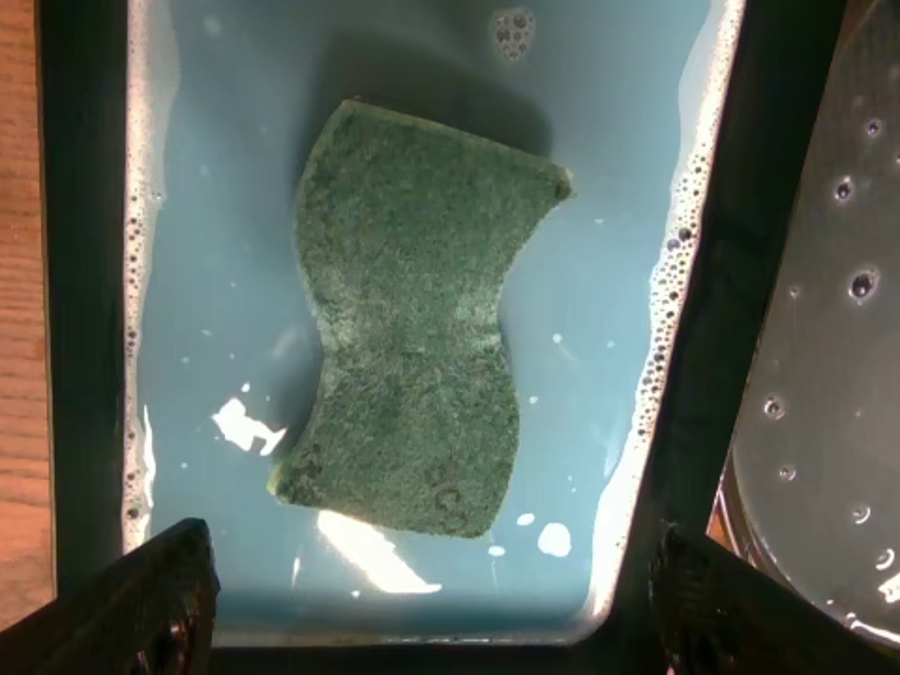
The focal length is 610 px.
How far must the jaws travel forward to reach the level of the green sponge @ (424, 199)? About 8.5 centimetres
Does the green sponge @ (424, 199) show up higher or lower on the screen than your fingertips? Higher
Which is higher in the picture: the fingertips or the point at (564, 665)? The fingertips
